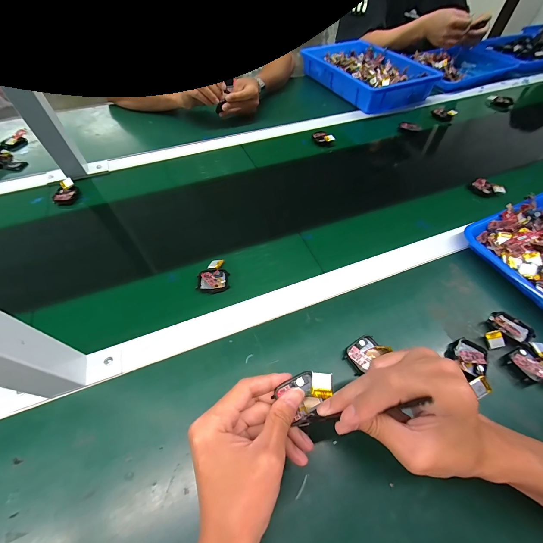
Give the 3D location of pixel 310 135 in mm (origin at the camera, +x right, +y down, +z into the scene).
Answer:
(94, -328, 624)

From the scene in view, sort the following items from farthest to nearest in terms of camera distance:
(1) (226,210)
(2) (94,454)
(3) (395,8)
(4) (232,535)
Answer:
(3) (395,8) → (1) (226,210) → (2) (94,454) → (4) (232,535)

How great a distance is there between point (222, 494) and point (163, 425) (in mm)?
132

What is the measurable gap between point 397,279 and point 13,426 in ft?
1.676

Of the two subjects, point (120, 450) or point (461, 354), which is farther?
point (461, 354)

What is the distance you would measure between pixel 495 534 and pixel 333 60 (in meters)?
1.072

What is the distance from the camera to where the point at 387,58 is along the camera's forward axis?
31.34 inches

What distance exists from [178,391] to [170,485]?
86 mm

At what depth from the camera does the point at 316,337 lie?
34.3 centimetres

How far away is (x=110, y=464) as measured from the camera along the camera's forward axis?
265 millimetres

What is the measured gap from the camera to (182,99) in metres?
0.618

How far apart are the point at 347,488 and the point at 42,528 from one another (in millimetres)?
290

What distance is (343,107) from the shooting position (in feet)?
2.375

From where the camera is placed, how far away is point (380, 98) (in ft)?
2.170

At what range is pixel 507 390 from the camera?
313mm

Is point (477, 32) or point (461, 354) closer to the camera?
point (461, 354)

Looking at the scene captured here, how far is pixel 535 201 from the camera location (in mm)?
431

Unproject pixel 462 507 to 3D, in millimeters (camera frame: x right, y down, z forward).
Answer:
(179, 221, 242)

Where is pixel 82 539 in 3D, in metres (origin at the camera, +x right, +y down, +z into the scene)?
(-0.171, 0.243, 0.234)

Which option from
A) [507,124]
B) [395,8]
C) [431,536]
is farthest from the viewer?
[507,124]

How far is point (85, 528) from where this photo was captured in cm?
23.8

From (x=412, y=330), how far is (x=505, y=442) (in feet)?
0.496

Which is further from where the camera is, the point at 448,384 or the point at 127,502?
the point at 127,502
